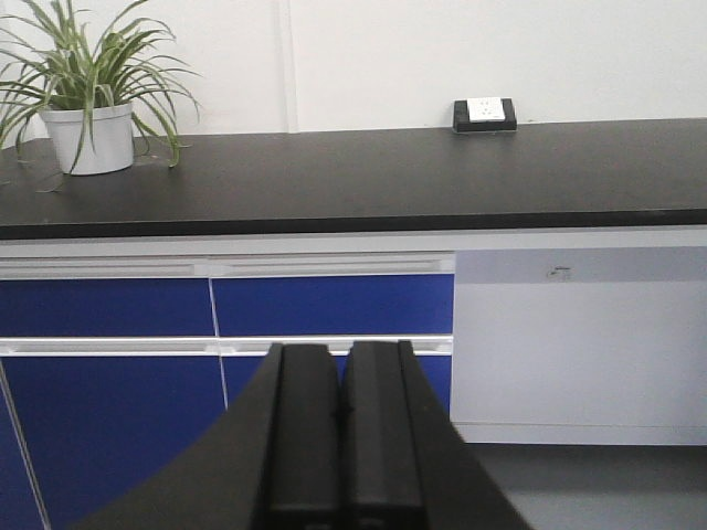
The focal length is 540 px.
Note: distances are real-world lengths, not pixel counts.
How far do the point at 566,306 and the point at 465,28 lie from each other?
699mm

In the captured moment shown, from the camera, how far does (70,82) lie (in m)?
1.019

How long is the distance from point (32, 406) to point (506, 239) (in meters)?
0.848

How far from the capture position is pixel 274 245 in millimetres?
817

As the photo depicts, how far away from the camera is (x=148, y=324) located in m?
0.897

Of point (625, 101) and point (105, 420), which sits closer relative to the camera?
point (105, 420)

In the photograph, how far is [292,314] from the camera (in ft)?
2.873

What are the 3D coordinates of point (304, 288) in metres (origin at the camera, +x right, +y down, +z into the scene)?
(-0.057, 0.075, 0.857)

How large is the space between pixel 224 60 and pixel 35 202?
0.654 metres

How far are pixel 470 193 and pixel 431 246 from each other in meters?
0.121

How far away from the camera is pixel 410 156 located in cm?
112.5

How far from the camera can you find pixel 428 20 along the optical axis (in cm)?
133.4

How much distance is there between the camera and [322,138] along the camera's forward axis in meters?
1.342

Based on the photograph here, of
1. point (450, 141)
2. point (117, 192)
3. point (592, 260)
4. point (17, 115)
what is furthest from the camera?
point (450, 141)

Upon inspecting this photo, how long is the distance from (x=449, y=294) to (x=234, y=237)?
33.7 cm

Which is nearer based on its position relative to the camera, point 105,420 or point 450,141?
point 105,420

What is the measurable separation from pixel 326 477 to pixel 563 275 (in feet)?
3.950

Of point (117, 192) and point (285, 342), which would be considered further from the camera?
point (117, 192)

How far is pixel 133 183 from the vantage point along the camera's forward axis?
1.002 m

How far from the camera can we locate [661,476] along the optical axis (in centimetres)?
128.9

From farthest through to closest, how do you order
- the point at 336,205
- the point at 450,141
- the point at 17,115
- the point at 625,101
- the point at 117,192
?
the point at 625,101
the point at 450,141
the point at 17,115
the point at 117,192
the point at 336,205

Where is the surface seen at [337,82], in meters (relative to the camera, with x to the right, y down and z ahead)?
(-0.008, -0.405, 1.400)

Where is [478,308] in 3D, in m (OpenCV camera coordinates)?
(0.309, 0.152, 1.227)
